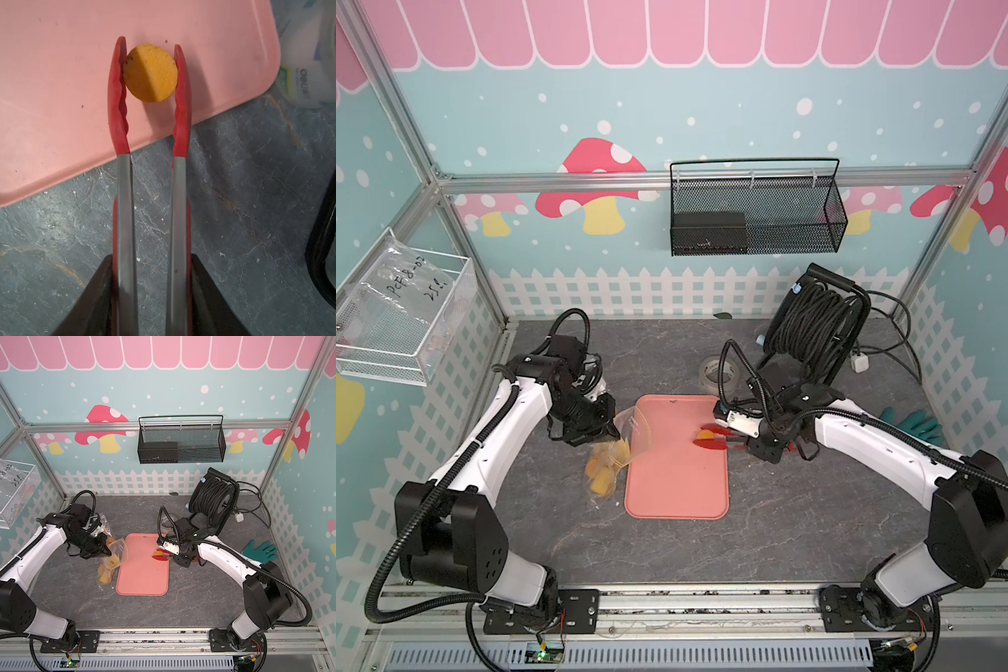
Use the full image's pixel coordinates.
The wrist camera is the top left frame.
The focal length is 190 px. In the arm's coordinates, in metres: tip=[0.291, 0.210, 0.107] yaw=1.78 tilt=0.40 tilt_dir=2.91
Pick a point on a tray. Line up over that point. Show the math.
Tray: at (4, 87)
Spot straight below the gripper: (153, 270)
Error right in the picture: about -0.109 m
Error up in the picture: about 0.101 m
Picture right, in the arm's axes = (cos(yaw), sin(yaw)) = (cos(1.78), sin(1.78)) = (-0.208, 0.978)
Picture up, in the arm's axes = (-sin(yaw), cos(yaw)) = (-0.978, -0.208)
Move = error right * picture right + error up * picture up = -0.109 * (-0.208, 0.978) + 0.101 * (-0.978, -0.208) = (-0.076, -0.128) m
Goal = tip + move = (0.291, 0.210) + (-0.076, -0.128) = (0.215, 0.082) m
Distance to move = sqrt((-0.076)^2 + (-0.128)^2) = 0.149 m
Lined up to begin with (within 0.02 m)? 0.149 >= 0.02, so no
